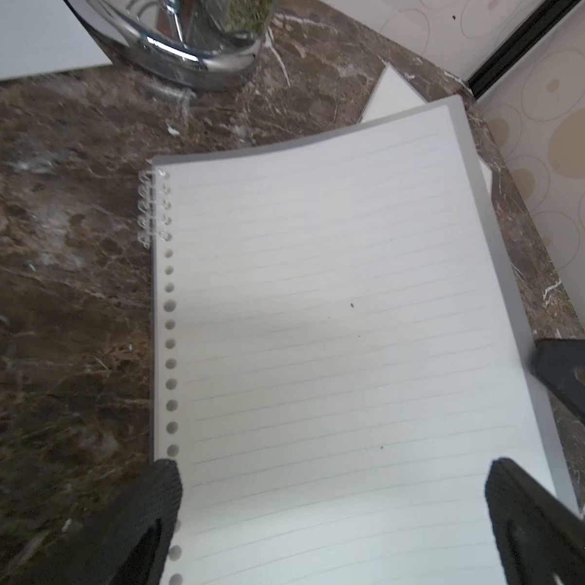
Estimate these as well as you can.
Would the lined notebook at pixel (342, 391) remain out ahead of the end effector after it moves 50 millimeters forward? Return a boolean. True
